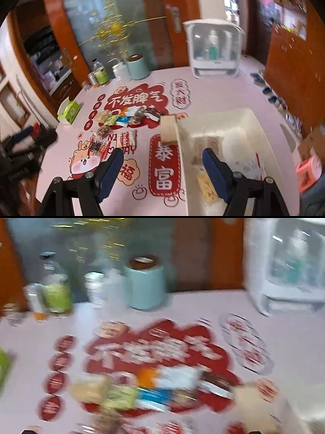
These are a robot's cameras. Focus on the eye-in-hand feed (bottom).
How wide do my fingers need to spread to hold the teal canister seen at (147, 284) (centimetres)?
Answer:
11.0 cm
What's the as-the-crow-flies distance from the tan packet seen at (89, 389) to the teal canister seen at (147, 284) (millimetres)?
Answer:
333 mm
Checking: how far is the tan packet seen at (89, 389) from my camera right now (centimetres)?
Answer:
46.5 cm
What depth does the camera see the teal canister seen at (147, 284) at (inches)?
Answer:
25.2 in
